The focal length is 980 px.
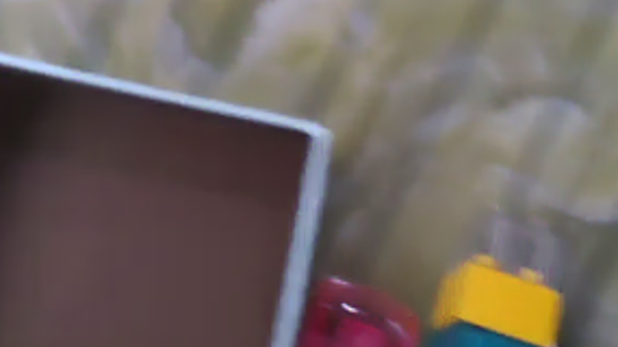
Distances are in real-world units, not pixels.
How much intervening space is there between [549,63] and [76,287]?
0.19 m

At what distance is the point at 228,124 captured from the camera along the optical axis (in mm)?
348

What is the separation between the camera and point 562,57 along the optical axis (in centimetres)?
35.8

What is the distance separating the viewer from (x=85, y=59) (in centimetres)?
34.6

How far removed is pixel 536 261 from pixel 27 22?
0.20 m

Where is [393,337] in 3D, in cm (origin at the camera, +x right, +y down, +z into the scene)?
(2.9, 5.7, 34.1)

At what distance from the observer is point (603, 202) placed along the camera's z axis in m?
0.36

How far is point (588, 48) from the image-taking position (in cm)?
35.9

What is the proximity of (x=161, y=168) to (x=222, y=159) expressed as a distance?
21mm

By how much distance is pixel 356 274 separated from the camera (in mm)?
354

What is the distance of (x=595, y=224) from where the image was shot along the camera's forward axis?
1.182ft

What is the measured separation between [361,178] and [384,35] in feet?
0.17

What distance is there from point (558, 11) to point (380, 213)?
99mm

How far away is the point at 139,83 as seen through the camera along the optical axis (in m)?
0.35

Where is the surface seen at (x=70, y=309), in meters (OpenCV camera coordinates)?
(-0.083, 0.047, 0.345)

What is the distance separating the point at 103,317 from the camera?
1.134 ft

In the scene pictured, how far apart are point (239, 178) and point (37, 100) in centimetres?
7.5

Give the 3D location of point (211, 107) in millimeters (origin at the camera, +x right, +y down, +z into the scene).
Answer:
(-33, -23, 334)
